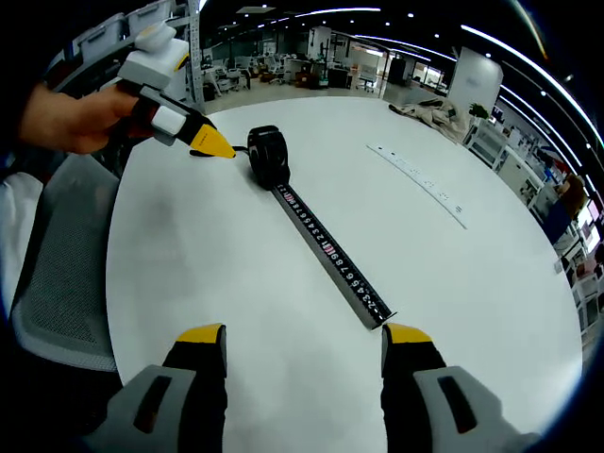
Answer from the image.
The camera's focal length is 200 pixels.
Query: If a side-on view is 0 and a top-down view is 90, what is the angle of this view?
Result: 50 degrees
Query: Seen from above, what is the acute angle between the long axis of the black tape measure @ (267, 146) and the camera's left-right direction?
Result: 57 degrees
